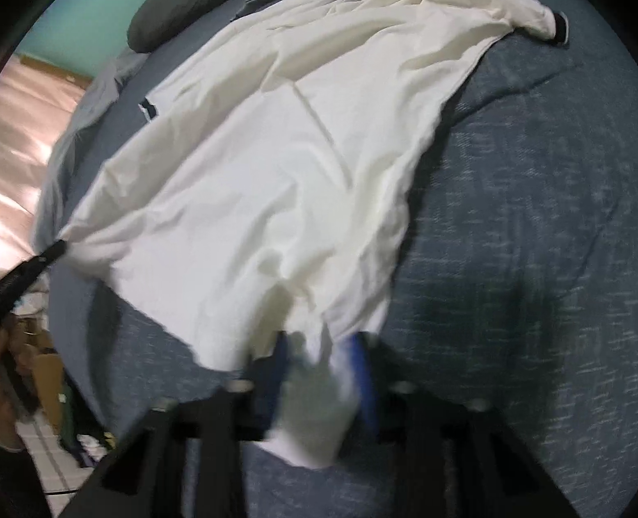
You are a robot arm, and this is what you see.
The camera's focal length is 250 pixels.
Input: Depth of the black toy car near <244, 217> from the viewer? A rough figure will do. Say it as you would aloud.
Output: no black toy car visible
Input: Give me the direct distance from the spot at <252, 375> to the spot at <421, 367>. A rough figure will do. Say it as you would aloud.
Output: seven centimetres
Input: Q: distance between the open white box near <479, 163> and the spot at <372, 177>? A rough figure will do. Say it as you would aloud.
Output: not in this picture
